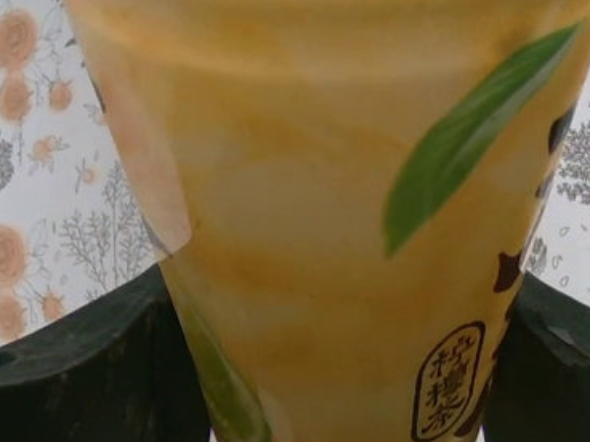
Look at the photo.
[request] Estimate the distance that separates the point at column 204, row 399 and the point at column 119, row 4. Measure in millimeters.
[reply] roughly 75 millimeters
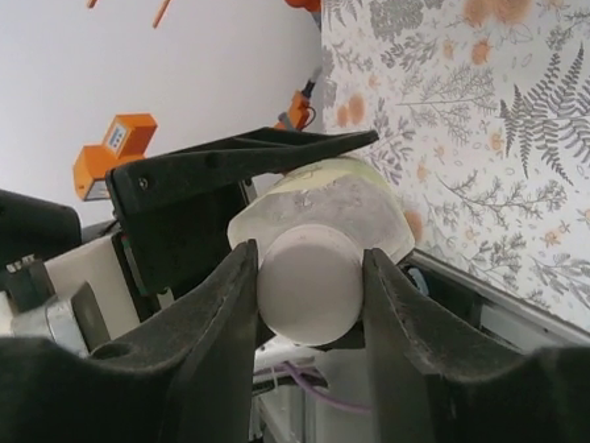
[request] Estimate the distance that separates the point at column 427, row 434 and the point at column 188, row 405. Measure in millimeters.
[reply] roughly 31 millimeters
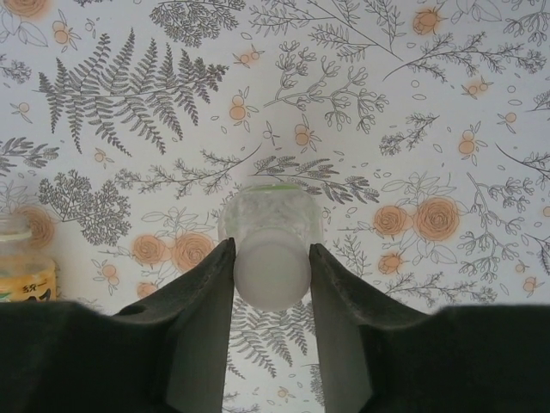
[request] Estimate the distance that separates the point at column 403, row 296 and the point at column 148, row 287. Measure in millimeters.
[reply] roughly 233 millimeters
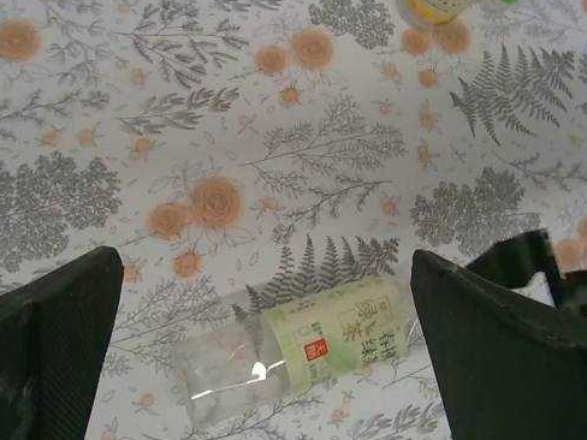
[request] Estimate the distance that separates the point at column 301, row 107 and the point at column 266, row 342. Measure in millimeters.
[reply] roughly 210 millimeters
